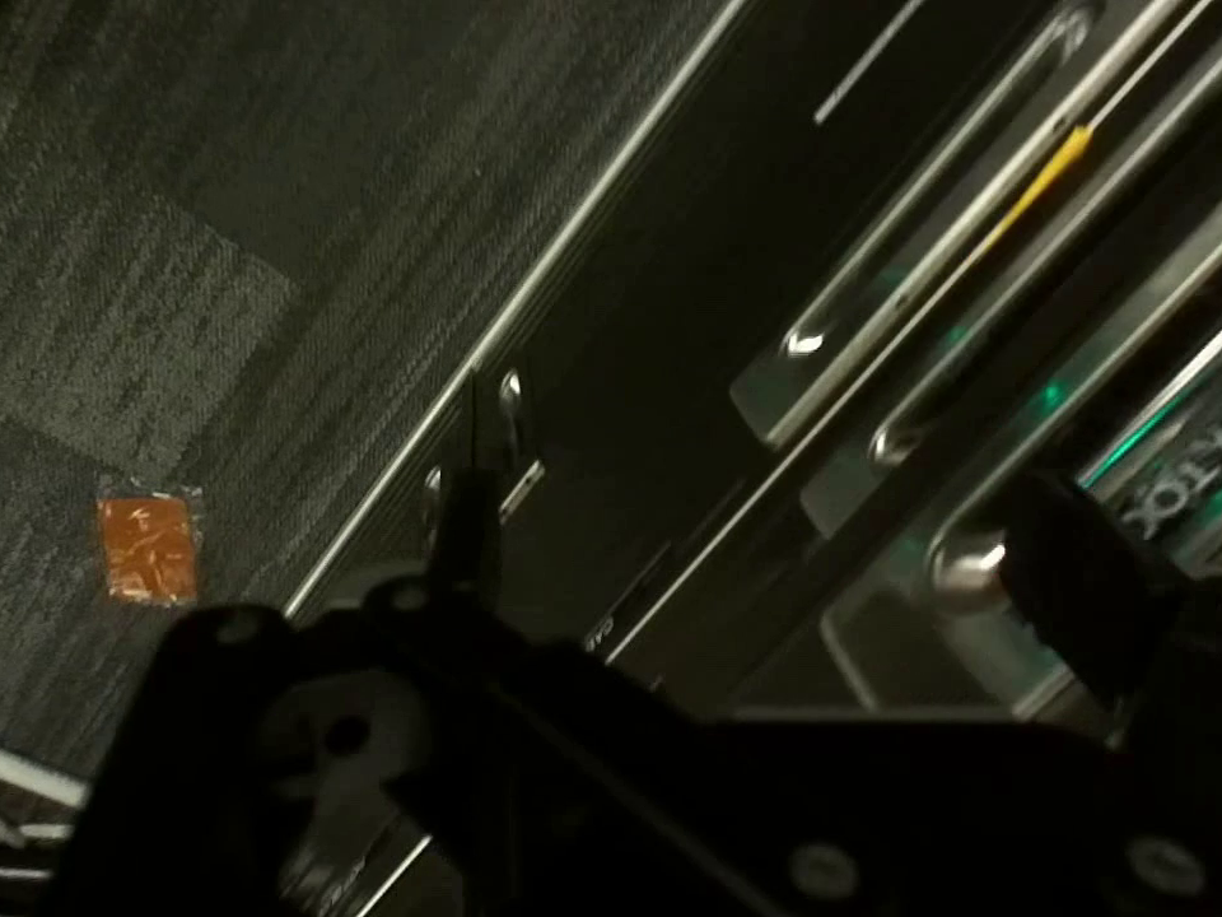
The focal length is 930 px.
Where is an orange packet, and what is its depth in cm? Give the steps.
Position in the image: (148, 549)
Opposite edges: (103, 555), (196, 548)
Span in pixels = sqrt((196 - 103)^2 + (555 - 548)^2) = 93 px
Physical span ≈ 10.6 cm
Depth = focal length * physical span / span in pixels = 930 * 10.6 / 93 = 106.0 cm
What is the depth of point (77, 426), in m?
1.03
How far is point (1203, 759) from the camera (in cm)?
8.1
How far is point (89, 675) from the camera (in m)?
1.15
